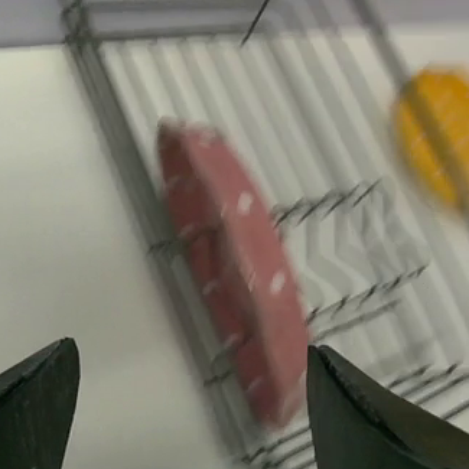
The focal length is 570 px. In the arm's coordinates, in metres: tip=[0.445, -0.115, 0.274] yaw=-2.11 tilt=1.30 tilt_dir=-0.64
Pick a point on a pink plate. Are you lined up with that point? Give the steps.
Pink plate: pixel (220, 214)
Where the gripper would land if it went straight down: (76, 453)
Error right in the image ≈ 0.034 m
Error up in the image ≈ 0.089 m
Image right, in the arm's axes = (cos(yaw), sin(yaw)) = (cos(-2.11), sin(-2.11)) = (-0.513, -0.858)
Image up, in the arm's axes = (-sin(yaw), cos(yaw)) = (0.858, -0.513)
Move = error right × image right + error up × image up = 0.034 × (-0.513, -0.858) + 0.089 × (0.858, -0.513) = (0.059, -0.075) m
Target = tip + move = (0.445, -0.115) + (0.059, -0.075) = (0.504, -0.190) m
Distance to move = √(0.059² + (-0.075)²) = 0.095 m
Lined up (within 0.02 m)? 0.095 ≥ 0.02, so no
